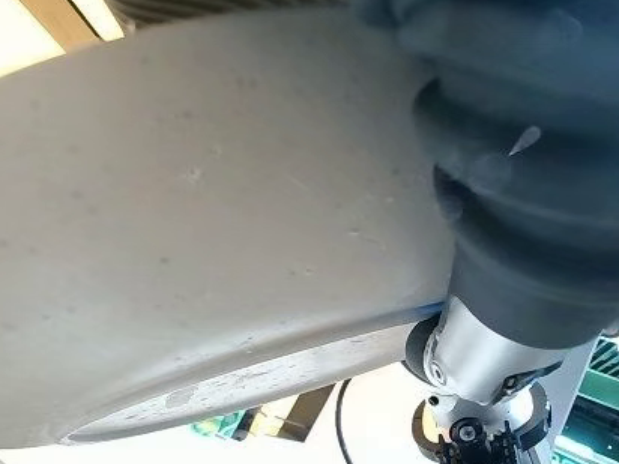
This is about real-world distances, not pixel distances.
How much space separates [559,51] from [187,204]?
0.11 meters

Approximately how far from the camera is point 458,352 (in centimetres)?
21.6

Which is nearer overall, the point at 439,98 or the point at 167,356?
the point at 439,98

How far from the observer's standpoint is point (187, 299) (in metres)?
0.17

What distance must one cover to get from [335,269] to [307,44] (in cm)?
7.8

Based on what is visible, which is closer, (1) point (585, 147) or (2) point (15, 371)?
(1) point (585, 147)

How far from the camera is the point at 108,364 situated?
0.584ft

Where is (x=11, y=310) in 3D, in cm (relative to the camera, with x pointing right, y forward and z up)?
(-9.8, 15.7, -2.6)

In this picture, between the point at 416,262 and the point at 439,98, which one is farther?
the point at 416,262

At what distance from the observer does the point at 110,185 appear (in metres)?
0.14

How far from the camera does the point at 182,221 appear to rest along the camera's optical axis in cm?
15.3

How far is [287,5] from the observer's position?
12.7cm

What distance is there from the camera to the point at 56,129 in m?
0.13

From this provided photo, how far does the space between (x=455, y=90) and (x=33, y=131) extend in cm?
11.1

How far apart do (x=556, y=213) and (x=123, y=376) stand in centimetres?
16.5

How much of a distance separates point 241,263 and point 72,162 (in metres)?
0.06

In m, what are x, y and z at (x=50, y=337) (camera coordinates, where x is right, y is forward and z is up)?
(-0.091, 0.165, -0.037)

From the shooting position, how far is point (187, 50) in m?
0.13

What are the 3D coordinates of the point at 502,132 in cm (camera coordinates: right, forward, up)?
(5.0, 12.4, 2.5)

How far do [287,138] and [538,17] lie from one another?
0.229 ft

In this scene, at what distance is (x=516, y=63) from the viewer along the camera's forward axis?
0.11 meters
